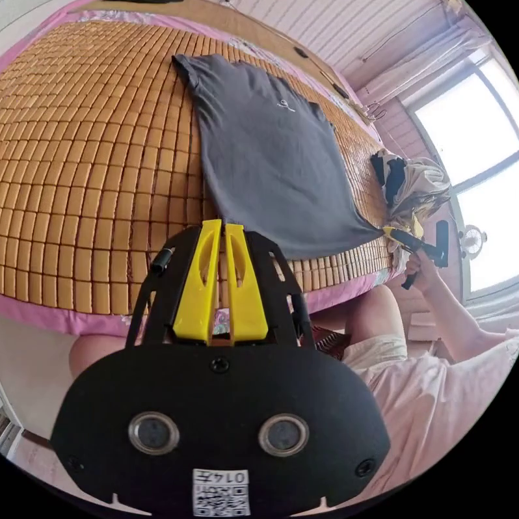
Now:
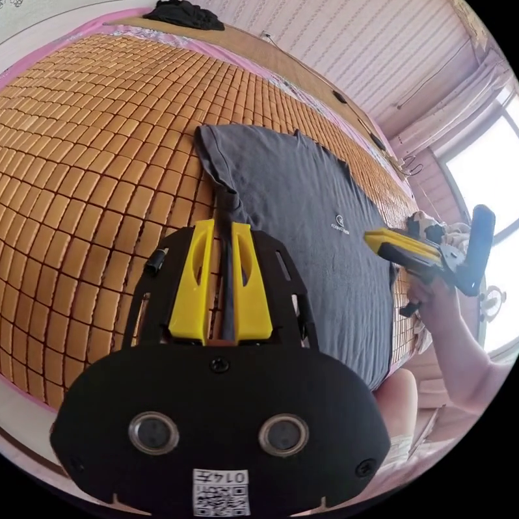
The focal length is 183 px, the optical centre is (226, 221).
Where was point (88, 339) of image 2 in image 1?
[111, 234]
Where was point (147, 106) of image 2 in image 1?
[129, 74]
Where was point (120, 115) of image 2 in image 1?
[110, 83]
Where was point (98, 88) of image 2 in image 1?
[84, 66]
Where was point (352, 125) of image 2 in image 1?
[312, 77]
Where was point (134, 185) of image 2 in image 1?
[132, 127]
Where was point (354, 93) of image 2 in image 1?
[317, 48]
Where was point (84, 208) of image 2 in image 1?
[98, 147]
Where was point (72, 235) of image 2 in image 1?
[91, 165]
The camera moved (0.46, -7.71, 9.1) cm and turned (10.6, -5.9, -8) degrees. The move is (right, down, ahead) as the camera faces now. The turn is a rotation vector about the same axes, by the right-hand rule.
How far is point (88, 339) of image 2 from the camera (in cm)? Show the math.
In image 1: (111, 234)
Lens distortion: too large to triangulate
Depth by eye ≈ 12.3 cm
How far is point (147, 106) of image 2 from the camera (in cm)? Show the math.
In image 1: (129, 74)
Lens distortion: too large to triangulate
Depth by eye ≈ 26.4 cm
